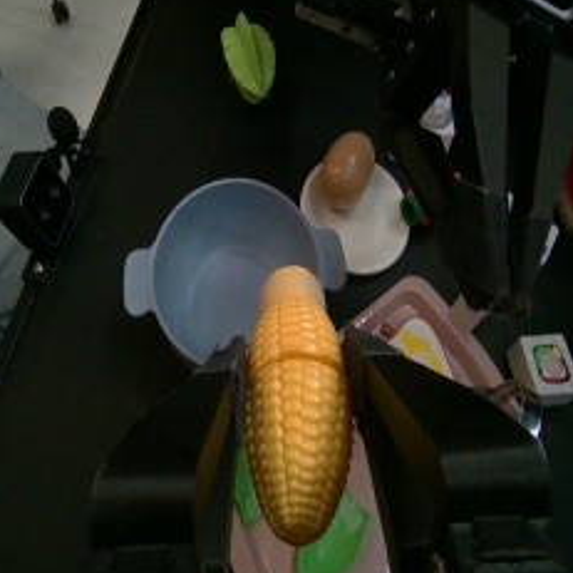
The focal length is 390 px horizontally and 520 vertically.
Side to side, the width of the green leaf at 251,58 is about 5.0 cm.
Of the pair the grey bowl at 226,261 and the green leaf at 251,58, the one farther out is the green leaf.
Of the yellow corn cob at 293,385 and the pink plate at 445,316, the shallower in depth is the yellow corn cob.
